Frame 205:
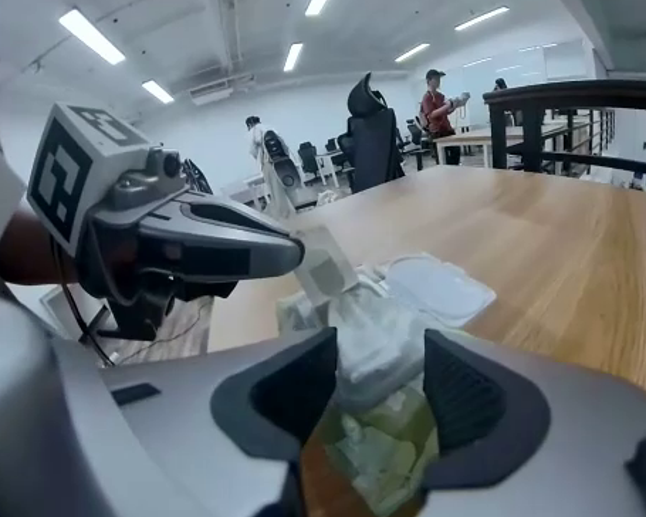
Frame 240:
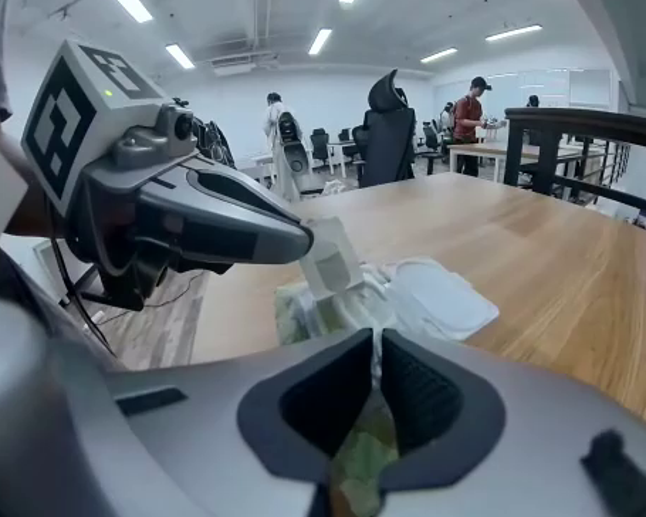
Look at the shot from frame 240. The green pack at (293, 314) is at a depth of 161 millimetres.
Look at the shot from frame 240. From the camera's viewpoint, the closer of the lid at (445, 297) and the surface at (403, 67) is the lid at (445, 297).
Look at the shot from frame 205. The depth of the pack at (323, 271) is 169 millimetres.
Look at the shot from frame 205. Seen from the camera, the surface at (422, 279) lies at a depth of 158 millimetres.
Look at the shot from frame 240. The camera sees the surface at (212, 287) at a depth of 319 millimetres.
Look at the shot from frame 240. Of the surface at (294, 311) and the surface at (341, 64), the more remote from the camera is the surface at (341, 64).
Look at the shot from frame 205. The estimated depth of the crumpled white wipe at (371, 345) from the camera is 116 millimetres.
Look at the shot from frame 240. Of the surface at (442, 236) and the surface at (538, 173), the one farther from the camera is the surface at (538, 173).
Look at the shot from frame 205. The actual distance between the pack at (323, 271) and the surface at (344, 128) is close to 5804 millimetres.
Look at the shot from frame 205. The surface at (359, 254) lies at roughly 339 millimetres from the camera.
